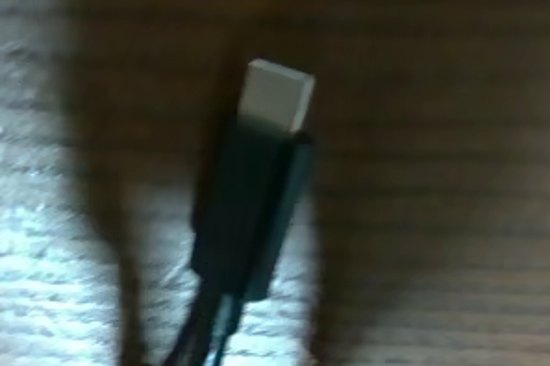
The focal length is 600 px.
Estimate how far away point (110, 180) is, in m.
0.08
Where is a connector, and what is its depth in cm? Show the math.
Location: (254, 187)
Endpoints: (218, 290), (295, 72)
Apparent size = √((295 - 218)² + (290 - 72)²) = 231 px
Actual size ≈ 3.1 cm
Distance = focal length × actual size / apparent size = 600 × 3.1 / 231 = 8.1 cm
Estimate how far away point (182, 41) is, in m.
0.07
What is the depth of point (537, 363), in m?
0.09
